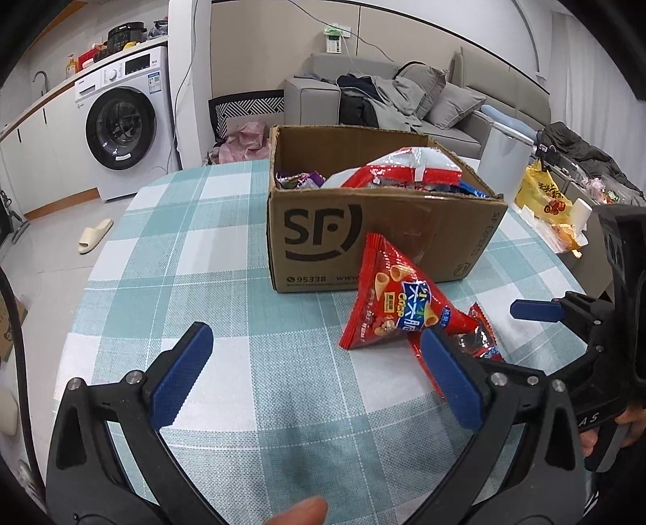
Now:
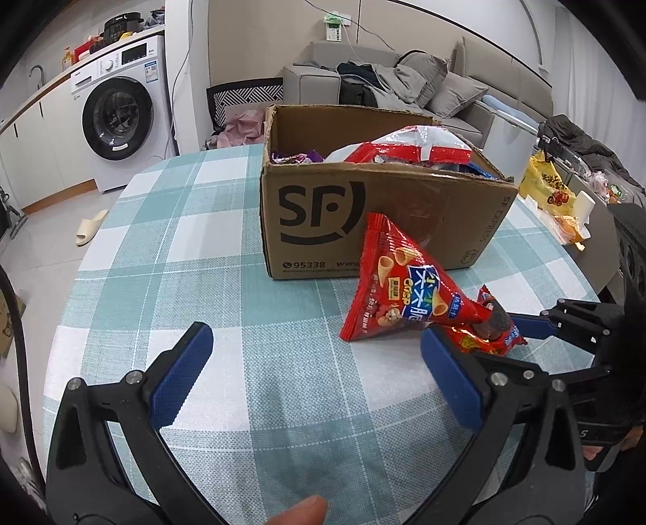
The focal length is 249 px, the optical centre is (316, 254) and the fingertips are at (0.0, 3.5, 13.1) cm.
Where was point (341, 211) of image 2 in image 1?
[341, 230]
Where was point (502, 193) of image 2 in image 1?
[492, 209]
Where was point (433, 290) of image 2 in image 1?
[425, 303]
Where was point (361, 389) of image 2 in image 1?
[359, 392]
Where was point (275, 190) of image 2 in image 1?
[280, 213]
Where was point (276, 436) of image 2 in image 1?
[280, 435]
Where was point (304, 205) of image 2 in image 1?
[307, 226]
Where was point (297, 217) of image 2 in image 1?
[300, 237]
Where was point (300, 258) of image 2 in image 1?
[302, 273]
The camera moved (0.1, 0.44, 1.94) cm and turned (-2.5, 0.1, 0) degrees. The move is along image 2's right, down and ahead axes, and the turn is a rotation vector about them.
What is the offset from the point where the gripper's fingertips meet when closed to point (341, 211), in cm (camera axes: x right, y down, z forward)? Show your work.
Match in image 1: (341, 230)
Lens distortion: small
Without the rotation = (341, 230) rotated by (2.5, -0.1, 0) degrees = (341, 219)
Disparity in y = 219 - 211 = 8 px, too small to triangulate
Depth ≈ 18.7 cm
Right of the camera = (x - centre x) * depth / focal length = (341 - 316) * 18.7 / 249 = 1.9 cm
Down from the camera = (y - centre y) * depth / focal length = (211 - 254) * 18.7 / 249 = -3.2 cm
Offset = (right, down, depth) - fingertips = (1.9, -3.2, 18.7) - (0.0, 3.5, 13.1) = (1.9, -6.7, 5.6) cm
Between the fingers? no
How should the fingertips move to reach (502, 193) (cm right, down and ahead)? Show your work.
Match in image 1: (492, 209)
Lens distortion: too large to triangulate
Depth ≈ 18.3 cm
Right of the camera ≈ 17.8 cm
Down from the camera ≈ -5.8 cm
Offset = (right, down, depth) - fingertips = (17.8, -5.8, 18.3) - (0.0, 3.5, 13.1) = (17.8, -9.3, 5.2) cm
Between the fingers? no
